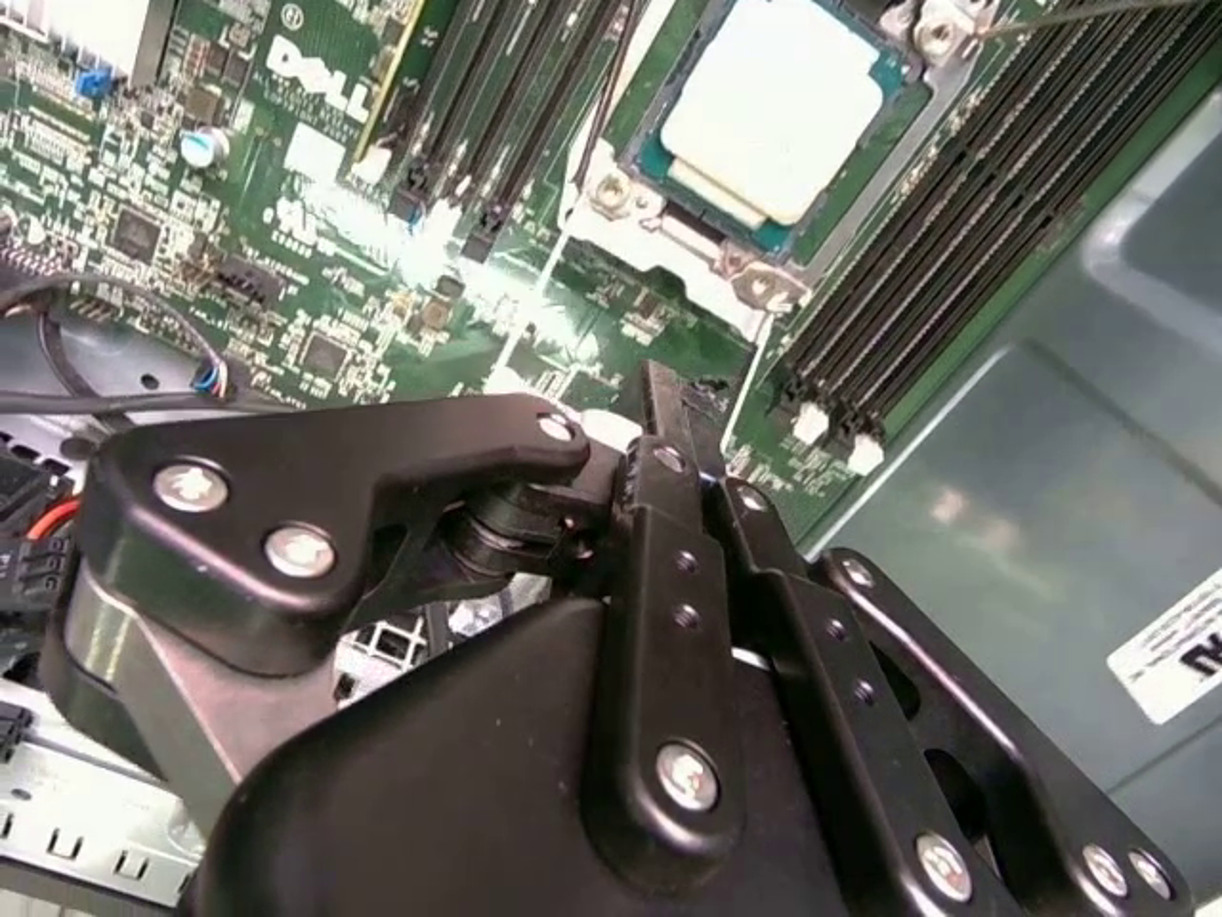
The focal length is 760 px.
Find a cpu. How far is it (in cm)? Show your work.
Position in the image: (774, 106)
Edge pixels: (699, 62), (847, 157)
Size in pixels = sqrt((847 - 699)^2 + (157 - 62)^2) = 176 px
Actual size ≈ 4.3 cm
Distance from the camera = focal length * actual size / size in pixels = 760 * 4.3 / 176 = 18.6 cm
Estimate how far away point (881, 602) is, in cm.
11.4
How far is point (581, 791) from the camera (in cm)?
6.4
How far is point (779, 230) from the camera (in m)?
0.198
